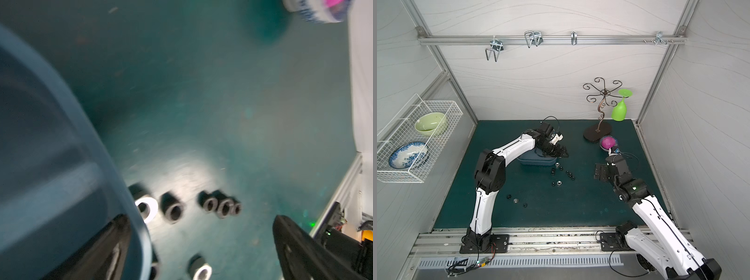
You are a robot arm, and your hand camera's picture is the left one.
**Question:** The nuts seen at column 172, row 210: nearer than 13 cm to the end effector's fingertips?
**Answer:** Yes.

